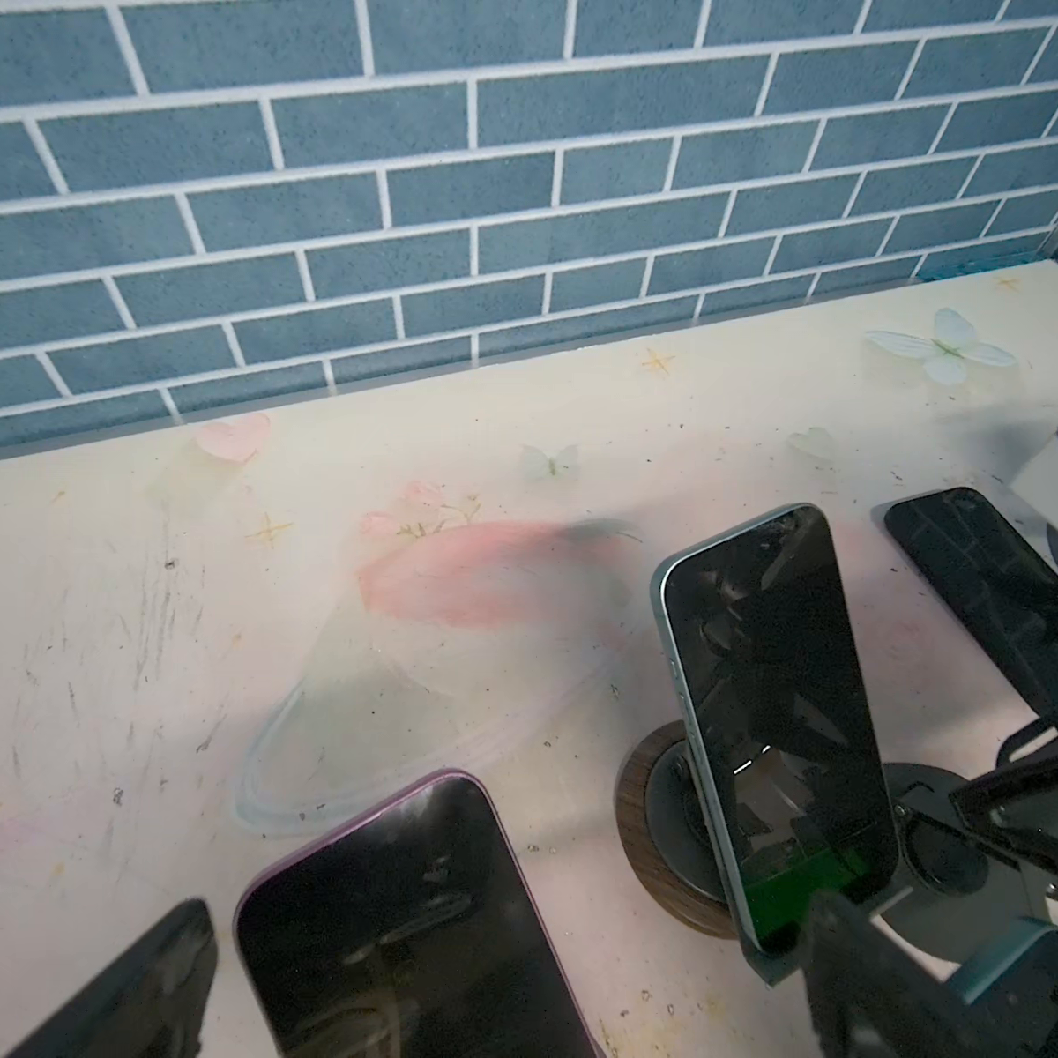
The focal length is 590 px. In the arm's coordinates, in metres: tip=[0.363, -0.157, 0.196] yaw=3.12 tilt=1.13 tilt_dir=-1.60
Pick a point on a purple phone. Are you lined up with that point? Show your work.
Purple phone: at (403, 924)
Where the gripper would land, going straight down: (487, 985)
Gap right in the picture ≈ -0.022 m
Gap up in the picture ≈ 0.012 m
Picture right, in the arm's axes = (cos(yaw), sin(yaw)) = (cos(3.12), sin(3.12)) = (-1.000, 0.022)
Picture up, in the arm's axes = (-sin(yaw), cos(yaw)) = (-0.022, -1.000)
Move = gap right × picture right + gap up × picture up = -0.022 × (-1.000, 0.022) + 0.012 × (-0.022, -1.000) = (0.022, -0.012) m
New position = tip + move = (0.363, -0.157) + (0.022, -0.012) = (0.385, -0.169) m
Length of the move = √(0.022² + (-0.012)²) = 0.025 m
Lined up (within 0.02 m)? 0.025 ≥ 0.02, so no
